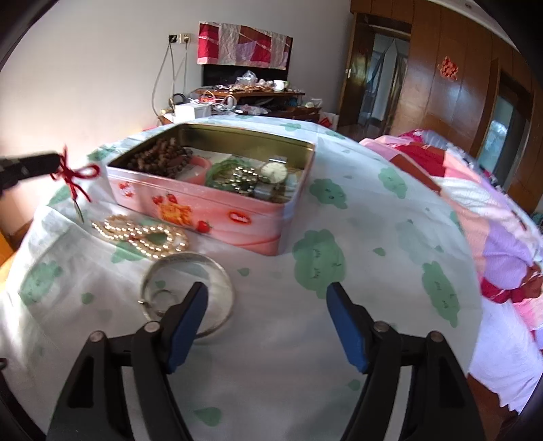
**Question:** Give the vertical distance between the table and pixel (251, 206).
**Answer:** ~4.1 cm

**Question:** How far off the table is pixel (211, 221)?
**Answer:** ~2.0 cm

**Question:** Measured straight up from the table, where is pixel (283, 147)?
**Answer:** ~3.6 cm

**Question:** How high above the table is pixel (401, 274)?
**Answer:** ~0.0 cm

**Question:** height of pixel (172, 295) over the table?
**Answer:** ~0.0 cm

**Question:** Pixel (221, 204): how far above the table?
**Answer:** ~3.8 cm

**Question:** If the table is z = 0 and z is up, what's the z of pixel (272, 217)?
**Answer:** ~3.6 cm

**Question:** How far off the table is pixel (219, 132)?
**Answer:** ~4.7 cm

